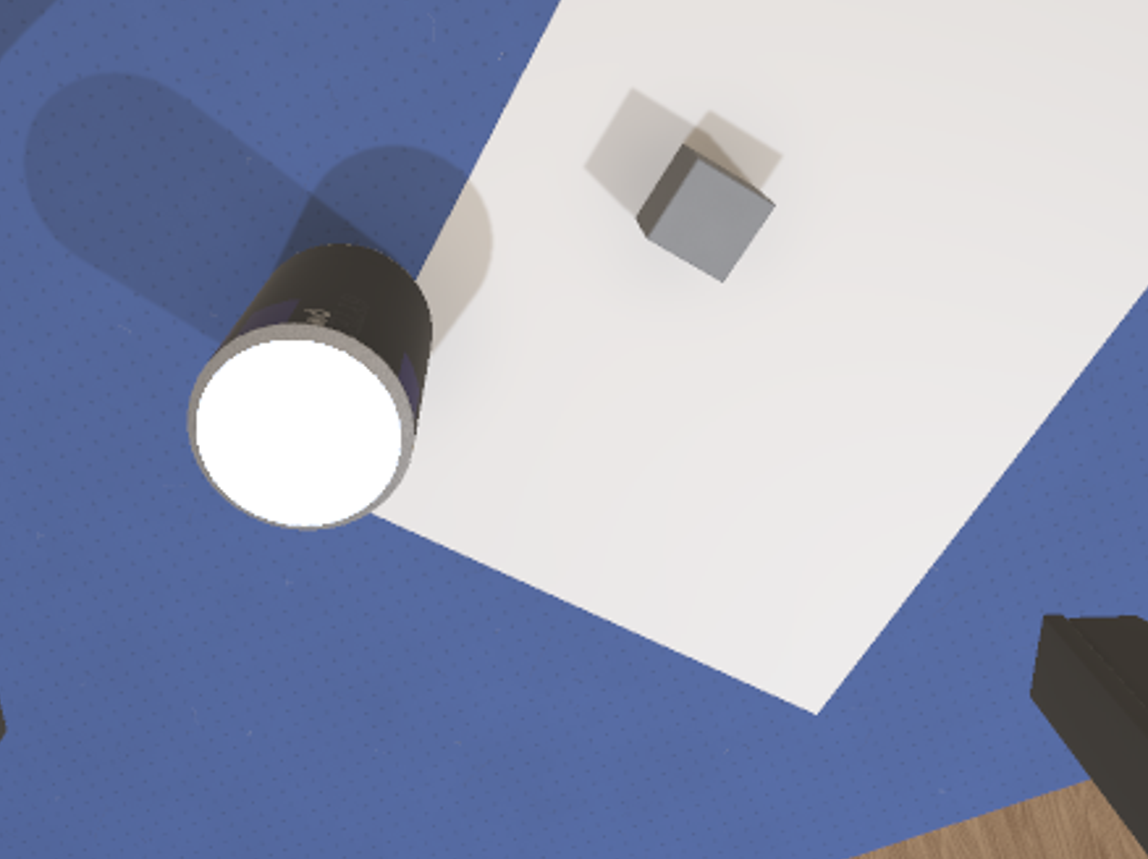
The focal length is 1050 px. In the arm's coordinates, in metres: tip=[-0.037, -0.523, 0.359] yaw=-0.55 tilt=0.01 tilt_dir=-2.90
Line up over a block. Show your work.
Block: at (703, 213)
Where the gripper would land: (502, 150)
Error right in the image: about 0.074 m
Error up in the image: about -0.021 m
Image right, in the arm's axes = (cos(yaw), sin(yaw)) = (cos(-0.55), sin(-0.55)) = (0.853, -0.523)
Image up, in the arm's axes = (-sin(yaw), cos(yaw)) = (0.523, 0.853)
Move = error right * image right + error up * image up = 0.074 * (0.853, -0.523) + (-0.021) * (0.523, 0.853) = (0.052, -0.057) m
Target = tip + move = (-0.037, -0.523) + (0.052, -0.057) = (0.015, -0.580) m
Distance to move = sqrt(0.052^2 + (-0.057)^2) = 0.077 m
Lined up before moving (within 0.02 m)? 0.077 >= 0.02, so no
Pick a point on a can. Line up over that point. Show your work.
Can: at (315, 391)
Where the gripper would land: (502, 150)
Error right in the image: about -0.062 m
Error up in the image: about -0.057 m
Image right, in the arm's axes = (cos(yaw), sin(yaw)) = (cos(-0.55), sin(-0.55)) = (0.853, -0.523)
Image up, in the arm's axes = (-sin(yaw), cos(yaw)) = (0.523, 0.853)
Move = error right * image right + error up * image up = -0.062 * (0.853, -0.523) + (-0.057) * (0.523, 0.853) = (-0.083, -0.016) m
Target = tip + move = (-0.037, -0.523) + (-0.083, -0.016) = (-0.120, -0.539) m
Distance to move = sqrt((-0.083)^2 + (-0.016)^2) = 0.085 m
Lined up before moving (within 0.02 m)? 0.085 >= 0.02, so no
